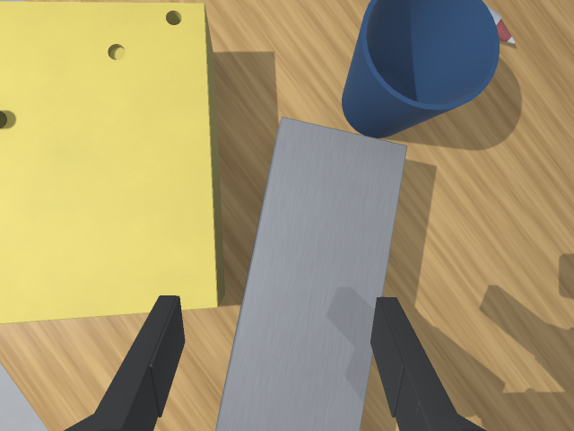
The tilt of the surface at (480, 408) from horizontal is 0 degrees.
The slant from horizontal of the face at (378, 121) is 82 degrees.
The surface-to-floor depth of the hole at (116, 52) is 0.004 metres.
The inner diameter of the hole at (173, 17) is 0.009 metres.
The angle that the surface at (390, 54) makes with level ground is 82 degrees.
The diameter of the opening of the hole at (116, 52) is 0.010 metres.
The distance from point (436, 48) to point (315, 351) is 0.217 metres.
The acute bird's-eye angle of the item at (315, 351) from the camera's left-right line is 79 degrees.
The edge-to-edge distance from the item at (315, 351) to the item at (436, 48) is 0.015 metres.
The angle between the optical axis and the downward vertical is 8 degrees.
